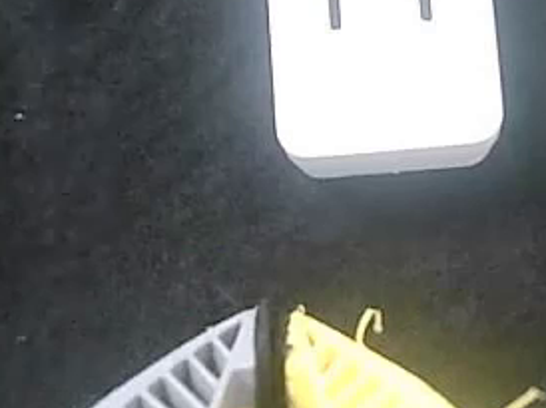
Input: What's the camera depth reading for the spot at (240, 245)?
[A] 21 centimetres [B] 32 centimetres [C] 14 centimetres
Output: C
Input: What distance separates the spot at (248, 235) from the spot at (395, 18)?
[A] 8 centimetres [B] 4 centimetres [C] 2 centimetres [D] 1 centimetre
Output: B
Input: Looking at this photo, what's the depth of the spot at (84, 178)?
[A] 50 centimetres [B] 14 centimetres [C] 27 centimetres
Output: B
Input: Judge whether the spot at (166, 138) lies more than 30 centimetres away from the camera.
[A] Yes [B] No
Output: B
